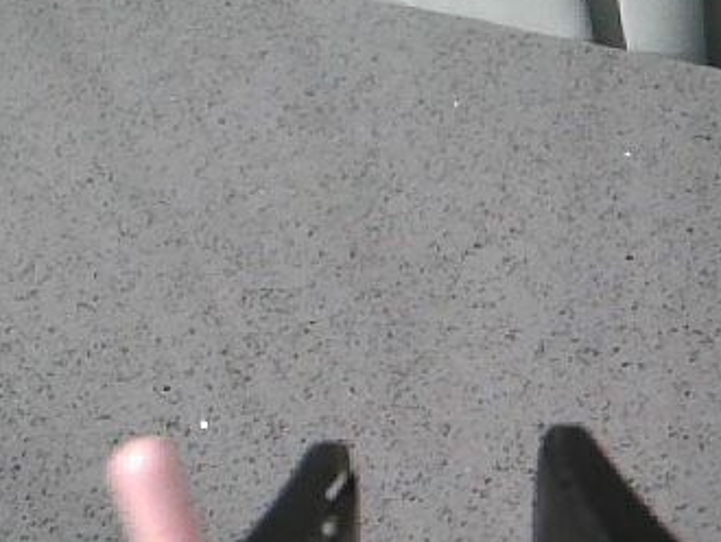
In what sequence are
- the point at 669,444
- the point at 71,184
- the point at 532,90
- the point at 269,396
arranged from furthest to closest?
the point at 71,184 → the point at 532,90 → the point at 269,396 → the point at 669,444

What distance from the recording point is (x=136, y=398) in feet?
1.414

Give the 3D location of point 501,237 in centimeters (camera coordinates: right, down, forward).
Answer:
(5.7, -1.4, 43.4)

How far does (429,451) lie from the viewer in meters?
0.382

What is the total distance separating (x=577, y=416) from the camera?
0.374m

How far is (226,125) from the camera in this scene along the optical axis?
52.2 cm

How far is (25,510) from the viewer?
1.351 ft

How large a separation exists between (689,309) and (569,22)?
0.170 meters

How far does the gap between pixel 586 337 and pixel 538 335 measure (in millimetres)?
18

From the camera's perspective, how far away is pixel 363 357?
0.414 meters

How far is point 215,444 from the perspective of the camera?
40.7cm

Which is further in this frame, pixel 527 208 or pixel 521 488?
pixel 527 208

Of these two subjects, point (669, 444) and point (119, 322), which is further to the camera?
point (119, 322)

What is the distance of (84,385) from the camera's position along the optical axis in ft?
1.450

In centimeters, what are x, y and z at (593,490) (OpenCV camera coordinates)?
(2.1, 2.0, 9.7)

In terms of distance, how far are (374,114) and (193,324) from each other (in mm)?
131

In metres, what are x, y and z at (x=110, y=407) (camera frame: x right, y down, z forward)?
(-0.097, 0.053, 0.431)

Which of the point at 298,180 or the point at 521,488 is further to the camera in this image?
the point at 298,180

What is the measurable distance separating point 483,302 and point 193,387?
0.117 metres

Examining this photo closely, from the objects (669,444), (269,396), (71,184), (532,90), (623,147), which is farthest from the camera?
(71,184)

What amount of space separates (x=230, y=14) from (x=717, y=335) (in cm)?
32.4

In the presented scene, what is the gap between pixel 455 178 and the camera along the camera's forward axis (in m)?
0.461

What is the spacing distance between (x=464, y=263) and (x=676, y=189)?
9.1 cm
